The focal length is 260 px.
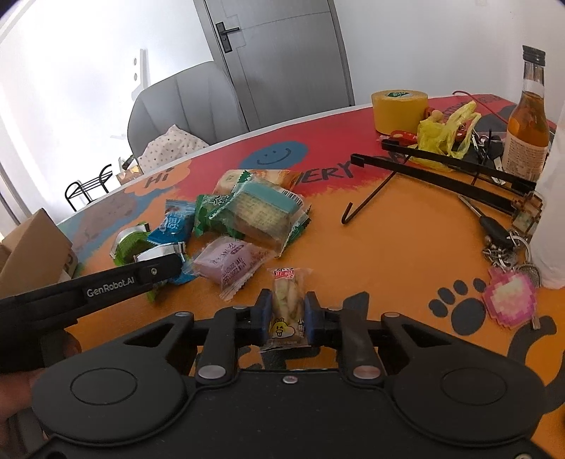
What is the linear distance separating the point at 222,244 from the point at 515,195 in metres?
0.277

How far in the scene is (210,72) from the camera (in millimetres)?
808

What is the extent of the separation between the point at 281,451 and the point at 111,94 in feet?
7.279

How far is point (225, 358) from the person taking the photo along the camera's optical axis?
0.207 feet

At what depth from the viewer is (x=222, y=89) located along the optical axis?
809 millimetres

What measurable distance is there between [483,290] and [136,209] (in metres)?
0.435

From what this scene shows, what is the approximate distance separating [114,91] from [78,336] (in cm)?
201.3

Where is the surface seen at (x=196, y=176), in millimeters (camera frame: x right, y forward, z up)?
(-141, 375, 86)

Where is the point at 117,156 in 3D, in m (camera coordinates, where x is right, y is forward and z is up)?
(-1.228, 1.521, 0.543)

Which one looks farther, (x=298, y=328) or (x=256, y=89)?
(x=256, y=89)

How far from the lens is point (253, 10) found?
125.3cm

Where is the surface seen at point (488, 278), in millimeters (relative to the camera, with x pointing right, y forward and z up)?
(138, 145, -32)

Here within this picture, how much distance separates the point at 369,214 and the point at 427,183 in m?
0.074

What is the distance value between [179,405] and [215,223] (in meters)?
0.191

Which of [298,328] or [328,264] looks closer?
[298,328]

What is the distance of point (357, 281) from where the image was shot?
176mm

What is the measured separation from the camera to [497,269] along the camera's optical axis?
0.460 feet

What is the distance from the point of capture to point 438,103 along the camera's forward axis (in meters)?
0.395

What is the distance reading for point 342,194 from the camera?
0.251 m

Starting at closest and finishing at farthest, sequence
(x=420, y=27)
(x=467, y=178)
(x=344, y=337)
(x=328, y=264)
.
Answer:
(x=344, y=337)
(x=328, y=264)
(x=467, y=178)
(x=420, y=27)

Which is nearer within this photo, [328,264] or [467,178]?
[328,264]

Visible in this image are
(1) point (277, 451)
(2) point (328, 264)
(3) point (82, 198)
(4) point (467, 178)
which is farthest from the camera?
(3) point (82, 198)

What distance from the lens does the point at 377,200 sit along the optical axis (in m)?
0.232
